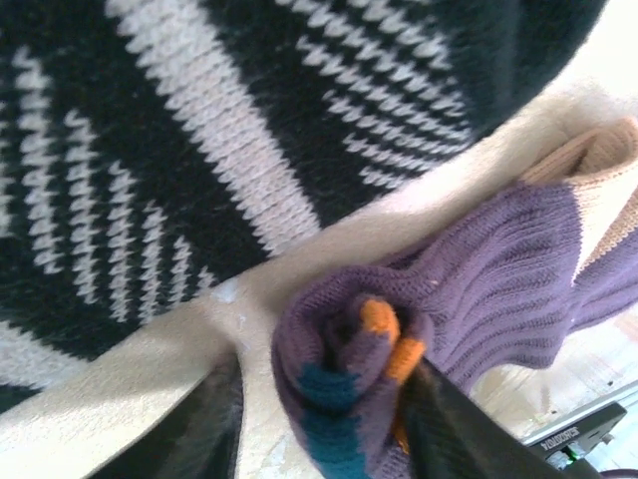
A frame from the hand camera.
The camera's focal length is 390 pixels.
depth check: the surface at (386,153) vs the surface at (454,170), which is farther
the surface at (454,170)
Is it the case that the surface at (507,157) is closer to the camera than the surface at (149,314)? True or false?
false
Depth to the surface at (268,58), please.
about 5.0 cm
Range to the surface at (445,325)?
about 10.2 cm
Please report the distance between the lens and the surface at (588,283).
about 13.3 cm
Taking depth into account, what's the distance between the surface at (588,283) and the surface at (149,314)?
about 14.1 cm
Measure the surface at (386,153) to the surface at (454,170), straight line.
about 3.7 cm
